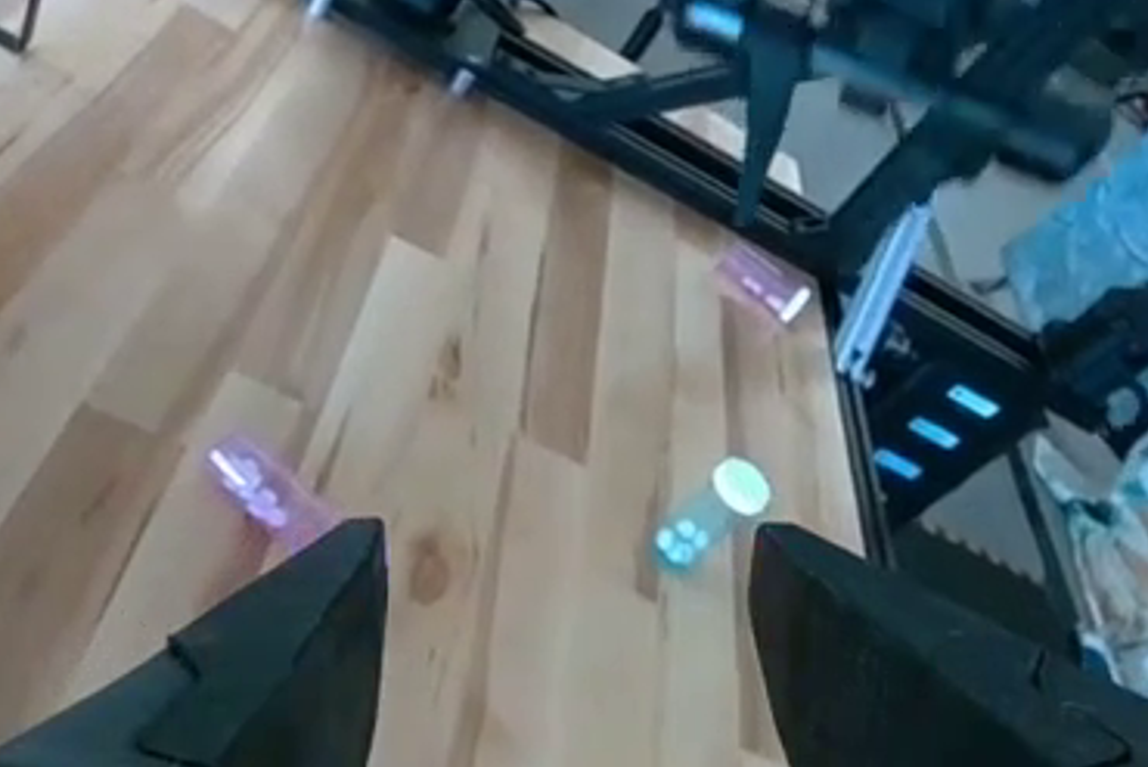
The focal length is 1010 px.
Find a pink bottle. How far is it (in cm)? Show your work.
Position in the image: (755, 277)
Opposite edges: (720, 258), (803, 306)
Apparent size = √((803 - 720)² + (306 - 258)²) = 96 px
Actual size ≈ 7.1 cm
Distance = focal length × actual size / apparent size = 1010 × 7.1 / 96 = 74.7 cm
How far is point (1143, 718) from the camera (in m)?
0.066
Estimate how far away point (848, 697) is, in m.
0.085
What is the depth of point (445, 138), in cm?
64.6
